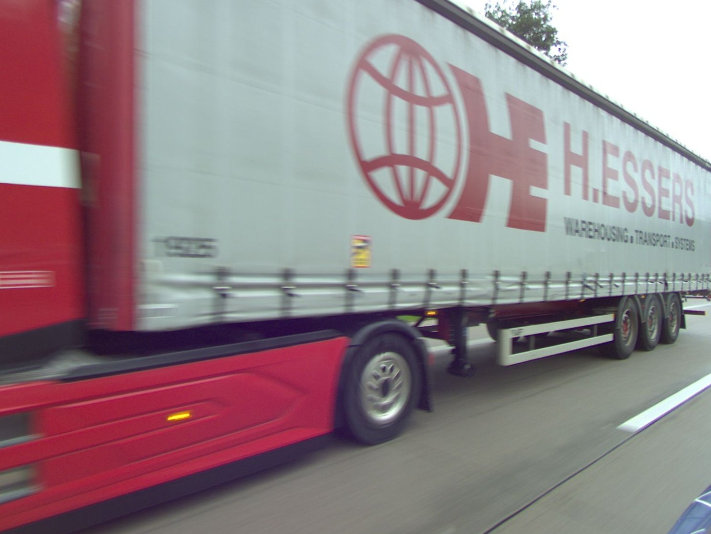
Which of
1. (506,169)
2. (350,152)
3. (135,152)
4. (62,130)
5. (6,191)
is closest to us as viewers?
(6,191)

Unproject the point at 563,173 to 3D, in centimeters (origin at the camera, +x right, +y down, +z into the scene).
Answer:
(267, -115, 623)

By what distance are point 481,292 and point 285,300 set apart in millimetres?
2413

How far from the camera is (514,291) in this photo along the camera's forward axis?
5.38 meters

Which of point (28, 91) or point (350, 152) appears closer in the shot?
point (28, 91)

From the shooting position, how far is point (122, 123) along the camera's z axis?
99.6 inches

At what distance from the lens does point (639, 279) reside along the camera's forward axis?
318 inches

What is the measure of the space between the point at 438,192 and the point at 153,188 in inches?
103

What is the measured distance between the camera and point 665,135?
9.03m

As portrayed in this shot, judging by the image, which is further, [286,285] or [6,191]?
[286,285]

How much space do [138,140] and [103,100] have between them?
0.83 feet

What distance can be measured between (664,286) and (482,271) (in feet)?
20.3

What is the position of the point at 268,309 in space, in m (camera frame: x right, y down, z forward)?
(-0.59, 0.28, 3.18)

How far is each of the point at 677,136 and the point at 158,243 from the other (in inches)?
404

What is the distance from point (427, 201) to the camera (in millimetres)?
4303

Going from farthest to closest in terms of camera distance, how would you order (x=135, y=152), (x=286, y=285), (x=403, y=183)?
(x=403, y=183) → (x=286, y=285) → (x=135, y=152)

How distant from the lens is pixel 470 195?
480 centimetres

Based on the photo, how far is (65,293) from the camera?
2370mm

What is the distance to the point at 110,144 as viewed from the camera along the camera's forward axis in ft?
8.15

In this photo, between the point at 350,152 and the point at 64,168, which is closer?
the point at 64,168

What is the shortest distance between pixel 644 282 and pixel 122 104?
858 cm

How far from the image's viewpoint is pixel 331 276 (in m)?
3.53

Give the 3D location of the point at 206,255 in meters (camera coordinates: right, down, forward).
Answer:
(-0.93, -0.07, 2.90)
